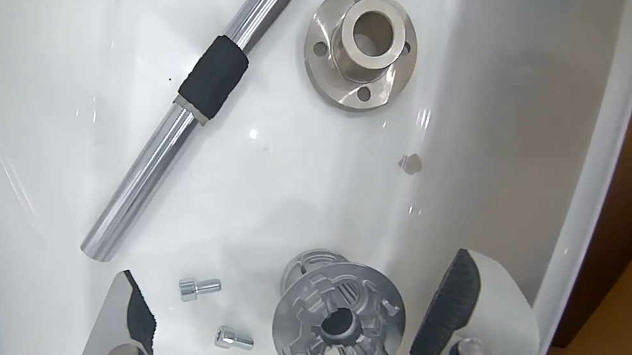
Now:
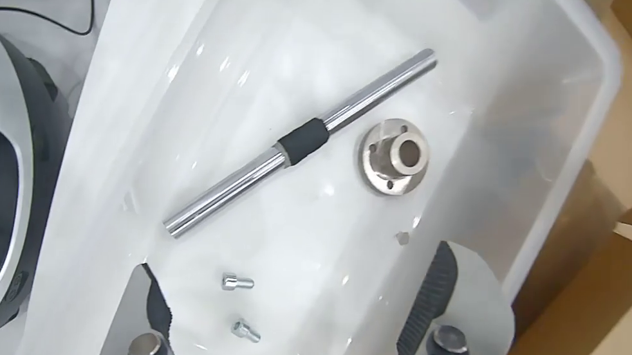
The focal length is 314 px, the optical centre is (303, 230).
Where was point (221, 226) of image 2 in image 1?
[157, 224]
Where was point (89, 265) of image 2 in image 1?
[31, 312]
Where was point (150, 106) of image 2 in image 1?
[17, 107]
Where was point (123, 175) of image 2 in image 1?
[22, 201]
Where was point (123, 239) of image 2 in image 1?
[52, 274]
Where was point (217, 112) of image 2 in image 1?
[95, 81]
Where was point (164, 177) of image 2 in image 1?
[66, 188]
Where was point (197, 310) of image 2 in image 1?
[168, 330]
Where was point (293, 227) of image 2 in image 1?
[247, 196]
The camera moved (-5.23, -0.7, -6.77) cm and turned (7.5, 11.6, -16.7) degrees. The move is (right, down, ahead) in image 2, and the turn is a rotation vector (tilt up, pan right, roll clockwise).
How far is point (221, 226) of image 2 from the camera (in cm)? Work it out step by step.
In image 1: (157, 224)
Lens distortion: small
Without the rotation = (157, 224) rotated by (-7.5, -11.6, 16.7) degrees = (75, 210)
Parallax in x = 75 - 221 = -146 px
Pixels from centre = 75 - 303 = -228 px
Depth = (focal length × move right - pixels from centre × move ahead) / parallax = (314 × (-5.23) - (-228) × (-6.77)) / (-146) = (-1642.22 - 1543.56) / (-146) = -3185.78 / (-146) = 21.8 cm
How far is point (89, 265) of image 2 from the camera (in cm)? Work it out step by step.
In image 1: (31, 312)
Lens distortion: too large to triangulate
Depth ≈ 19.5 cm
